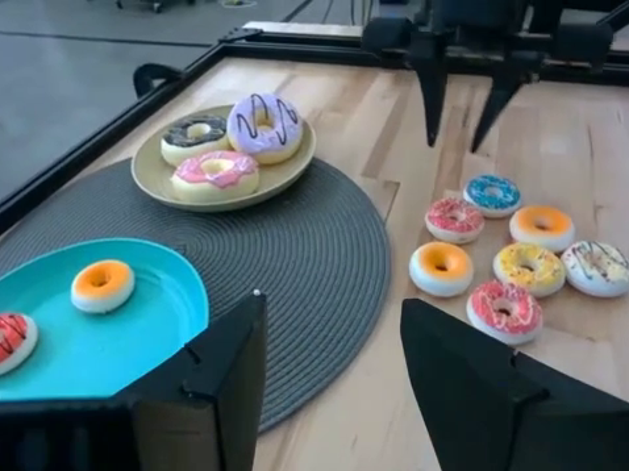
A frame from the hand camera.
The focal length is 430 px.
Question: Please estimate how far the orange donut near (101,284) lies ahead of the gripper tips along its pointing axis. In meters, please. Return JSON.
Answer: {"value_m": 0.212}

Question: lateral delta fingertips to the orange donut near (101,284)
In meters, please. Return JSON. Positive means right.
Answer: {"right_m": -0.172}

